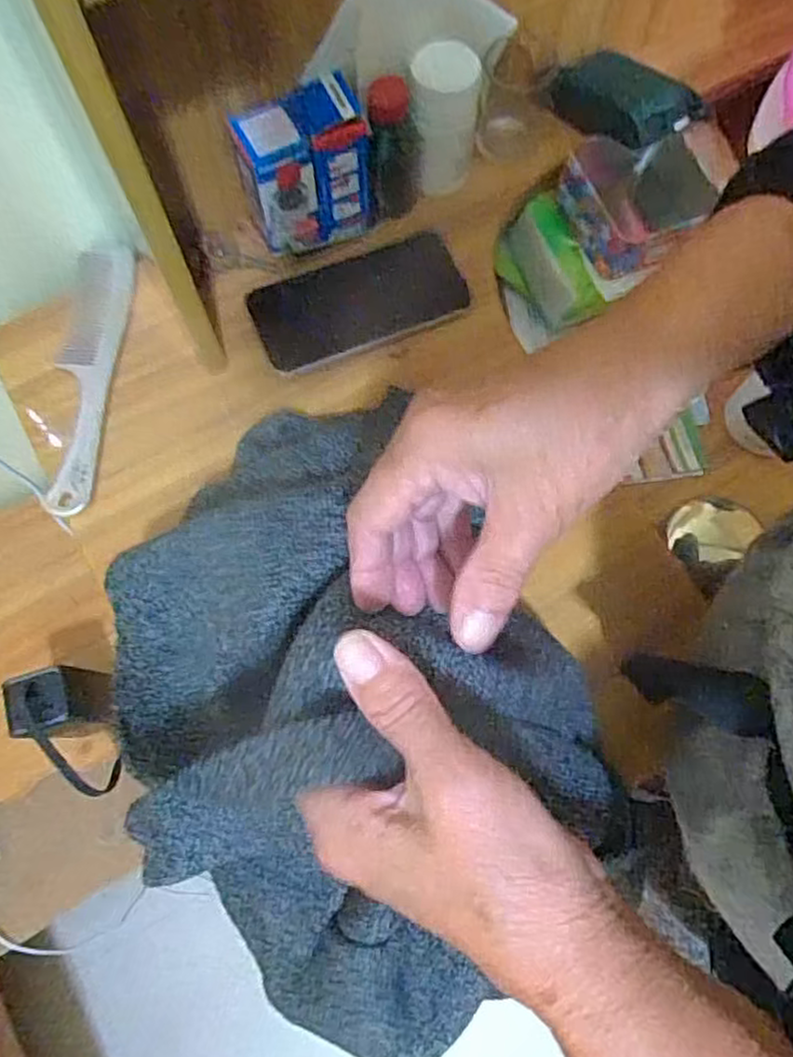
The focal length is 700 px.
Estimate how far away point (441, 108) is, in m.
0.50
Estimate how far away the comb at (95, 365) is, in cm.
51.2
